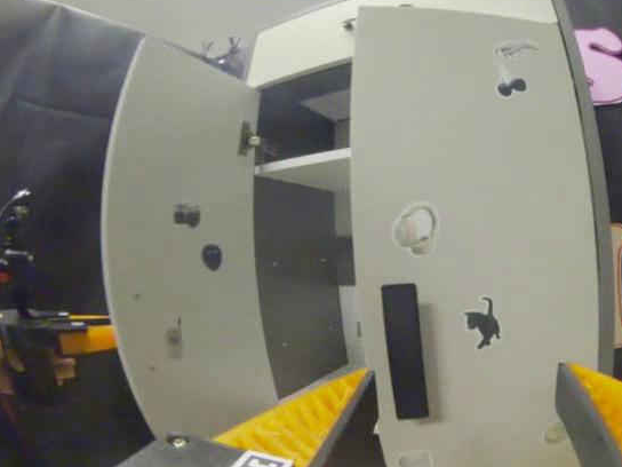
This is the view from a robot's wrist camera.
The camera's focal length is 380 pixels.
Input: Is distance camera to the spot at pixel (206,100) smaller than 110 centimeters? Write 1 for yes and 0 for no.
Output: 1
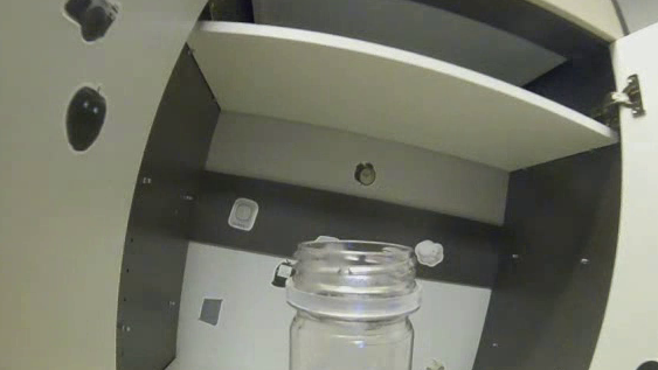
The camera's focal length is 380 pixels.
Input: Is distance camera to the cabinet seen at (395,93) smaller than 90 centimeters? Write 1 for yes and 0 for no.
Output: 1
